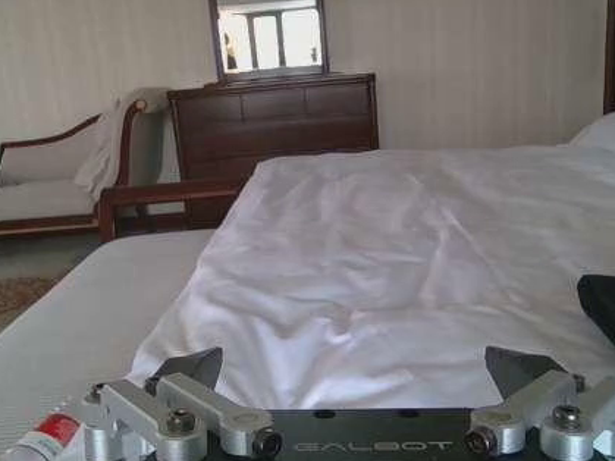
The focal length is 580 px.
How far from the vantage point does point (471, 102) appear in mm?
3749

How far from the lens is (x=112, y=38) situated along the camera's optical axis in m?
3.616

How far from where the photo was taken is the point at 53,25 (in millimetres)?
3591

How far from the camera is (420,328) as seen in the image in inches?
22.16

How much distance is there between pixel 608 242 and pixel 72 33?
3.602 meters

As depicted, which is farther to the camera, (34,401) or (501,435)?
(34,401)

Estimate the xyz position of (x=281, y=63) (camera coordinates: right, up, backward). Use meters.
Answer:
(-0.162, 1.044, -3.634)

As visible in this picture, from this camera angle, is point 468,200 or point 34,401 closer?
point 34,401

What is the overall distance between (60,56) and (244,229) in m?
3.120

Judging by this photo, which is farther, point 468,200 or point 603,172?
point 603,172

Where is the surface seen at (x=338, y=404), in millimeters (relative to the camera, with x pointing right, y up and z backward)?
(26, -143, -478)

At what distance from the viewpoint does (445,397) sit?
0.450 metres

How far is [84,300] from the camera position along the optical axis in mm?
1257

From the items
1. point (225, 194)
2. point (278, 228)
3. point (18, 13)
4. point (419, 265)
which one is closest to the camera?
point (419, 265)

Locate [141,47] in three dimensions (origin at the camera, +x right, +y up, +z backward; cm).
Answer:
(-103.1, 114.1, -363.3)

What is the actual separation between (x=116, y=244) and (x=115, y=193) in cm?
24.2

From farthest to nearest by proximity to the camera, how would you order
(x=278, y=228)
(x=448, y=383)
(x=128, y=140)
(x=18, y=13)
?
1. (x=18, y=13)
2. (x=128, y=140)
3. (x=278, y=228)
4. (x=448, y=383)

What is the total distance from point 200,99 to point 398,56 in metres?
1.307

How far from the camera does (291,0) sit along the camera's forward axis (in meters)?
3.542

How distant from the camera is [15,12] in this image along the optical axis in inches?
140.52

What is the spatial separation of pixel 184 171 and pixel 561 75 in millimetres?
2480

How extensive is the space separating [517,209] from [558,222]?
0.108m

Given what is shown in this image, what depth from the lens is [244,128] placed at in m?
3.293
